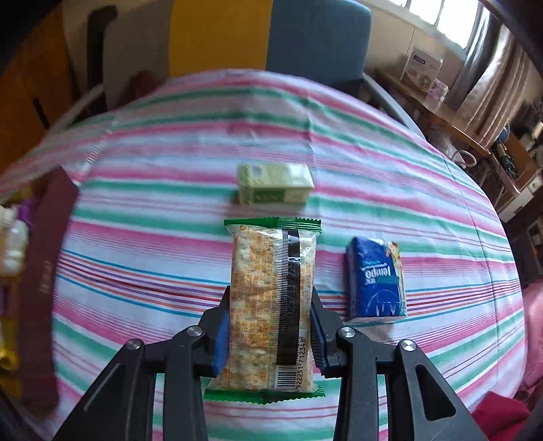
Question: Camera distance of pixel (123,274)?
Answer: It's 0.161 m away.

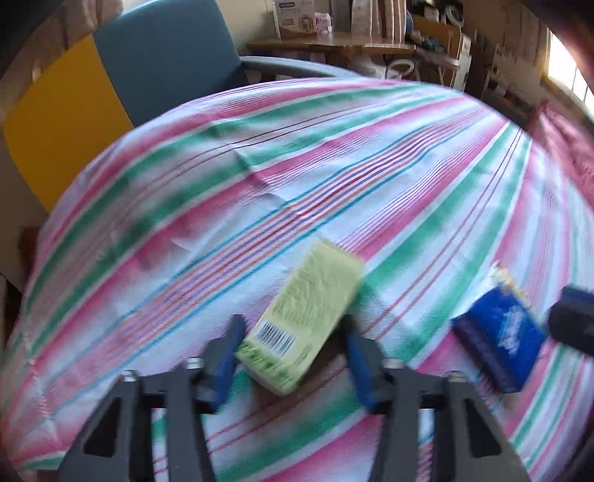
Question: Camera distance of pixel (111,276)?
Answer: It's 0.135 m away.

